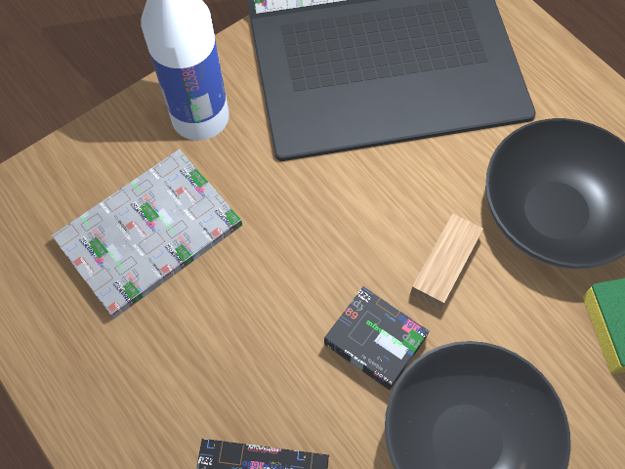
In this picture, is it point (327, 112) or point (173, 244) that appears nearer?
point (173, 244)

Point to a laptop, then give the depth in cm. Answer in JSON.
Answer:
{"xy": [383, 71], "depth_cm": 99.8}

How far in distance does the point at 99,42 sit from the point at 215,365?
1288mm

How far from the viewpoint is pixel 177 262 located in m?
0.881

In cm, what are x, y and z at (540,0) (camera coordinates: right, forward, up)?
(58.7, 193.1, 60.2)

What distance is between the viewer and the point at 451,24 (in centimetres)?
103.0

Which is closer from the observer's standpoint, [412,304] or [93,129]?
[412,304]

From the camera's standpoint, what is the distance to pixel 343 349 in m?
0.824

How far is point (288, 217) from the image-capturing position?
0.923 m

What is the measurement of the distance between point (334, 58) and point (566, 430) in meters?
0.551

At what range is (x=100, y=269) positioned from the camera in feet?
2.880

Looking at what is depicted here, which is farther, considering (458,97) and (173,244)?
(458,97)

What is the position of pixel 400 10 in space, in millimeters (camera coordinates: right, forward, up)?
(123, 1043, 312)

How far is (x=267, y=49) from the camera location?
101.6 centimetres

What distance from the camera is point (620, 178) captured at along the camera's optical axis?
35.91 inches

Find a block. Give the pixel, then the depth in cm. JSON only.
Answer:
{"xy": [446, 262], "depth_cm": 86.7}

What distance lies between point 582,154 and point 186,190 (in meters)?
0.493

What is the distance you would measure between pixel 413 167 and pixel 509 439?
348mm

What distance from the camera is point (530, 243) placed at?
2.932 feet
